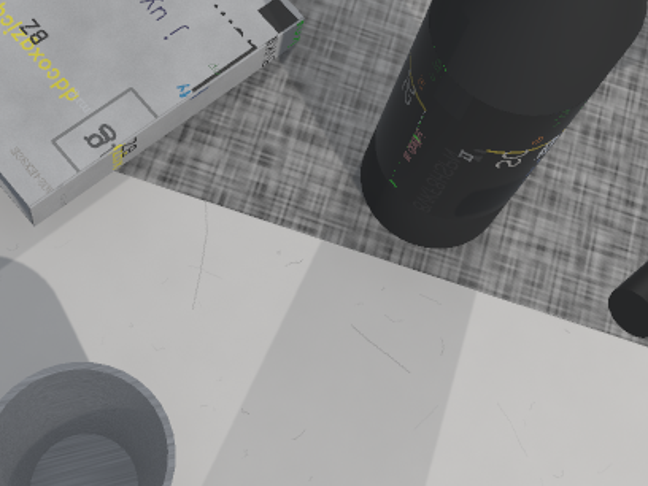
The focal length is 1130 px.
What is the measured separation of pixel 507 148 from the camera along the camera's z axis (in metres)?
0.467

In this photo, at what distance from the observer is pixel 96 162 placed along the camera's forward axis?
0.540 metres

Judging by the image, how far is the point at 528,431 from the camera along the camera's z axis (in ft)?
1.809

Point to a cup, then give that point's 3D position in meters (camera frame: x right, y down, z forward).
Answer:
(75, 461), at (-0.111, 0.097, 0.510)

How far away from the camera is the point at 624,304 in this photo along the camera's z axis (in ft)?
1.420

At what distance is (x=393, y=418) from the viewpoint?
0.543 metres

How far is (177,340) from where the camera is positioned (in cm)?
54.0

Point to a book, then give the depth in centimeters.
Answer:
[94, 42], 56.2 centimeters

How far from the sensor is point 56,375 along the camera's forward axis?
1.482 ft
